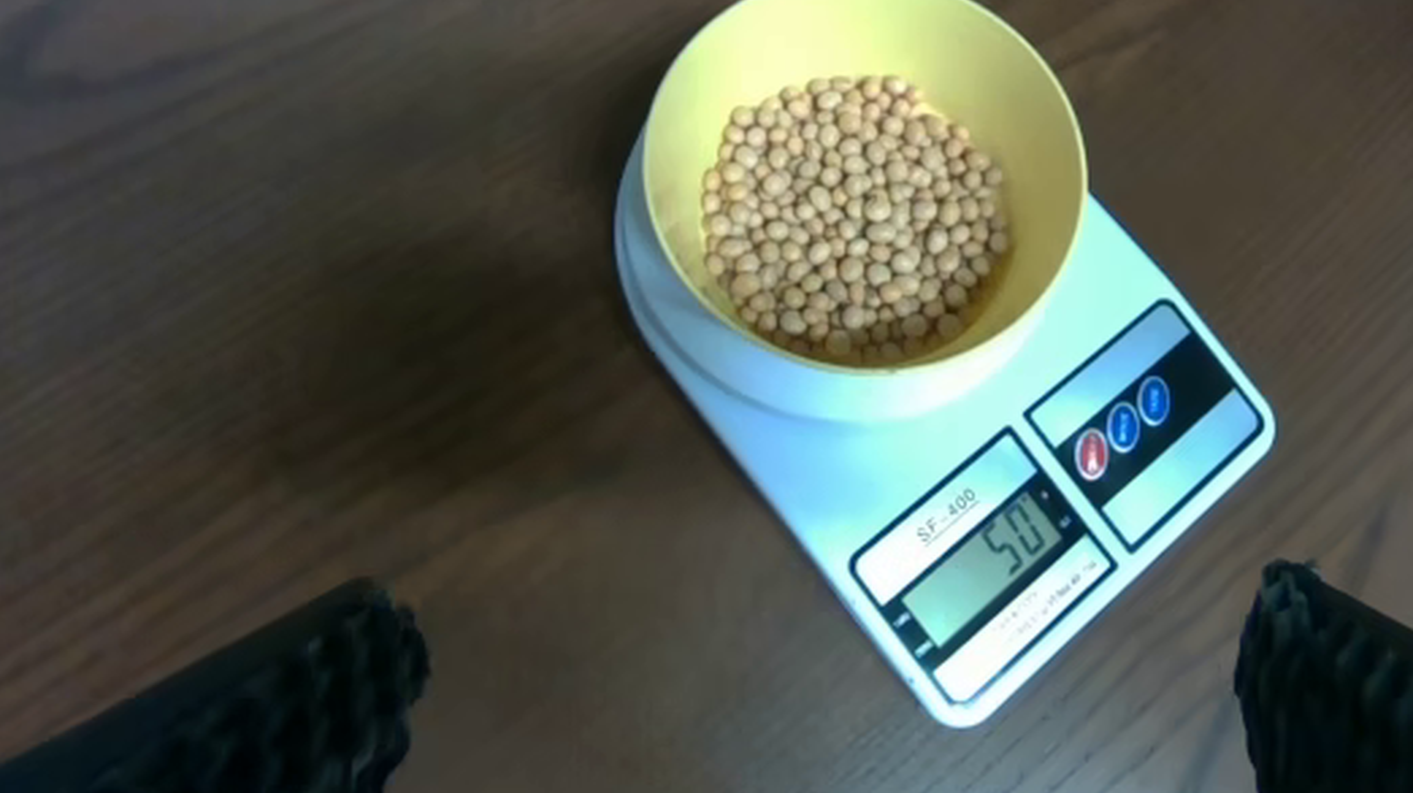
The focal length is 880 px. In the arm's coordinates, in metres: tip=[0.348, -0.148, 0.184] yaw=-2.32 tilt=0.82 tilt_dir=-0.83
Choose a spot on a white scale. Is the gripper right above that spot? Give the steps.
White scale: at (981, 512)
Going straight down, the gripper lands at: (776, 646)
Gap right in the picture ≈ 0.061 m
Gap up in the picture ≈ 0.039 m
Picture right, in the arm's axes = (cos(yaw), sin(yaw)) = (cos(-2.32), sin(-2.32)) = (-0.681, -0.732)
Picture up, in the arm's axes = (-sin(yaw), cos(yaw)) = (0.732, -0.681)
Move = gap right × picture right + gap up × picture up = 0.061 × (-0.681, -0.732) + 0.039 × (0.732, -0.681) = (-0.013, -0.071) m
Goal = tip + move = (0.348, -0.148) + (-0.013, -0.071) = (0.335, -0.219) m
Distance to move = √((-0.013)² + (-0.071)²) = 0.072 m
Lined up (within 0.02 m)? 0.072 ≥ 0.02, so no
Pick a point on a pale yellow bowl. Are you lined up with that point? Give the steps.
Pale yellow bowl: at (856, 23)
Going straight down, the gripper lands at: (776, 646)
Gap right in the picture ≈ 0.017 m
Gap up in the picture ≈ 0.177 m
Picture right, in the arm's axes = (cos(yaw), sin(yaw)) = (cos(-2.32), sin(-2.32)) = (-0.681, -0.732)
Picture up, in the arm's axes = (-sin(yaw), cos(yaw)) = (0.732, -0.681)
Move = gap right × picture right + gap up × picture up = 0.017 × (-0.681, -0.732) + 0.177 × (0.732, -0.681) = (0.118, -0.133) m
Goal = tip + move = (0.348, -0.148) + (0.118, -0.133) = (0.466, -0.281) m
Distance to move = √(0.118² + (-0.133)²) = 0.178 m
Lined up (within 0.02 m)? 0.178 ≥ 0.02, so no
